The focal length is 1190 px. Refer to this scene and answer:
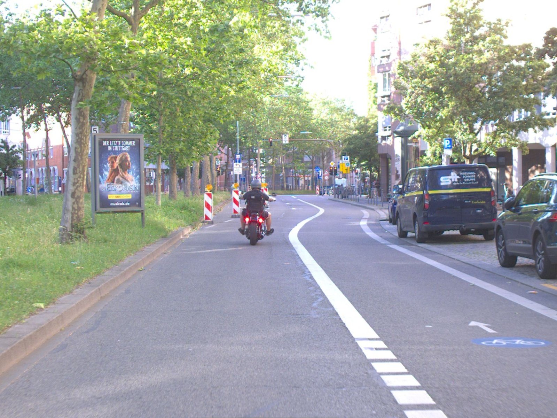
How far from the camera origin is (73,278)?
50.5ft

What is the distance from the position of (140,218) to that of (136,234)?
14.0 ft

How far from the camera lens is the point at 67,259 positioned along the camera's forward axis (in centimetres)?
1813

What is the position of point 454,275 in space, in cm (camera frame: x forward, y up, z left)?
(1967, -109, -289)

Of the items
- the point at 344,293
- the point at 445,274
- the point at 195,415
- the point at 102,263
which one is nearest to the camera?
the point at 195,415

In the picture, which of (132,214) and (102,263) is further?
(132,214)

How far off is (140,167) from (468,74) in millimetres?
19821

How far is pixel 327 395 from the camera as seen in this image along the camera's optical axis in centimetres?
847

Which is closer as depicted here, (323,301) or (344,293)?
(323,301)

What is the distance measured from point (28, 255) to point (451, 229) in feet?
44.1

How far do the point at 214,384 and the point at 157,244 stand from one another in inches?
642

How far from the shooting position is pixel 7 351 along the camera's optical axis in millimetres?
9493

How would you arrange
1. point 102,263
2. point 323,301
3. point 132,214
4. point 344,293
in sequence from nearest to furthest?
point 323,301 < point 344,293 < point 102,263 < point 132,214

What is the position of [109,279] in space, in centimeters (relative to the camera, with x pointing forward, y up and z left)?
(1652, -96, 234)

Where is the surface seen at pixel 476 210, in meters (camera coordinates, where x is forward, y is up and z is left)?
(29.41, -0.03, -4.85)

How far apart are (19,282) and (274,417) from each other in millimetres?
7267

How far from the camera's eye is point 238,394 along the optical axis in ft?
27.7

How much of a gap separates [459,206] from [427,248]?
7.11 ft

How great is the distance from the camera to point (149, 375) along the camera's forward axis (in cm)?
919

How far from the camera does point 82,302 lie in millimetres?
13361

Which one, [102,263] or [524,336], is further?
[102,263]

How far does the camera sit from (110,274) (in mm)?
17266

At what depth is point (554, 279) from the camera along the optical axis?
1831cm
